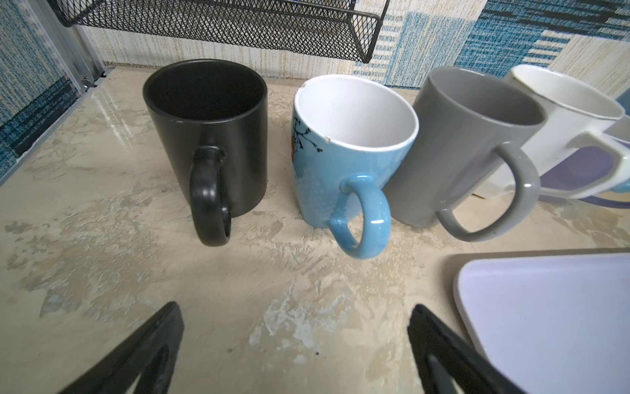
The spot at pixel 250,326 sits 152 millimetres from the camera.
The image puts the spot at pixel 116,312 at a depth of 147 millimetres.
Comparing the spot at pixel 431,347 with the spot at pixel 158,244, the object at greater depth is the spot at pixel 158,244.
